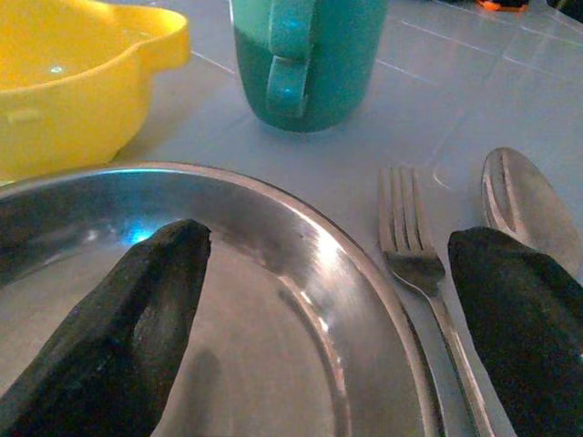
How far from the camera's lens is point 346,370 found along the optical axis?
0.364 feet

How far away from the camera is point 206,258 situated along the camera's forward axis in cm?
10.3

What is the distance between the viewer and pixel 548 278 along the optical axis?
69 millimetres

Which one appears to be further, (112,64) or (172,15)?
(172,15)

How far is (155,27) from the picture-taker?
0.551 ft

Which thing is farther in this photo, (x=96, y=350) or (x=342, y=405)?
(x=342, y=405)

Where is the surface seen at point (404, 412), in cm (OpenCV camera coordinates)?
(2.7, 4.9, 9.1)

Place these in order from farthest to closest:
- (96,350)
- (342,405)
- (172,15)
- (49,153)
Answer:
(172,15) > (49,153) > (342,405) > (96,350)

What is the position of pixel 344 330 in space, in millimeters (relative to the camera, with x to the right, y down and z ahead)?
(16, 36, 115)

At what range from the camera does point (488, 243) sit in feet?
0.277

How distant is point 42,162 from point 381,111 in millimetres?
186

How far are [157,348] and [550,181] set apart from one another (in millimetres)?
217

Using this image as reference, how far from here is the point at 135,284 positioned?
0.064 m

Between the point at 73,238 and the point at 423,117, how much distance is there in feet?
0.677

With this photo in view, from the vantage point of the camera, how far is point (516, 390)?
0.230ft

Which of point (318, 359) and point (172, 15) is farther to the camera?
point (172, 15)

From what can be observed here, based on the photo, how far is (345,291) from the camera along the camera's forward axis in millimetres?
116

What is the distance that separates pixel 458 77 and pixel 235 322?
0.266m

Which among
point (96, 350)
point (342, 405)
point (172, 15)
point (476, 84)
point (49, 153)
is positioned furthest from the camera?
point (476, 84)

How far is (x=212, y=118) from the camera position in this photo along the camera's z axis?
20.8cm

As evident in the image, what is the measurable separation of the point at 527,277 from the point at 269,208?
0.081m

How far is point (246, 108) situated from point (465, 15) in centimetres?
32.5

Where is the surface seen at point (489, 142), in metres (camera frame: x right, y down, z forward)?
(0.120, -0.045, 0.224)
